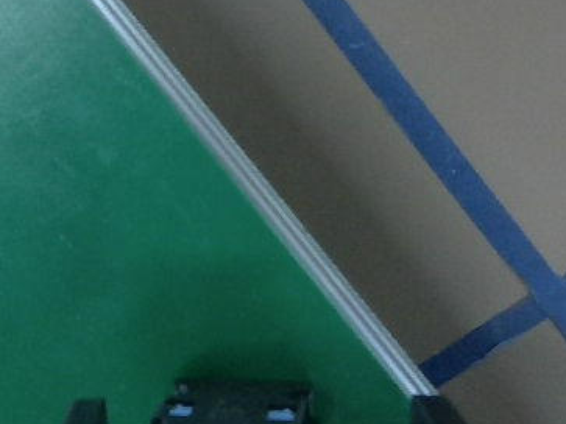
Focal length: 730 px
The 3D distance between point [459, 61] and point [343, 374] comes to 4.1 inches.
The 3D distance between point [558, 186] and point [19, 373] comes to 6.5 inches.
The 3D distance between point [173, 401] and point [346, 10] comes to 4.9 inches.
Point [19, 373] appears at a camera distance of 6.7 inches.
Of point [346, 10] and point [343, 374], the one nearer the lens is point [343, 374].
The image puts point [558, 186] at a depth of 9.1 inches.
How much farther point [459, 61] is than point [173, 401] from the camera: 2.3 inches.
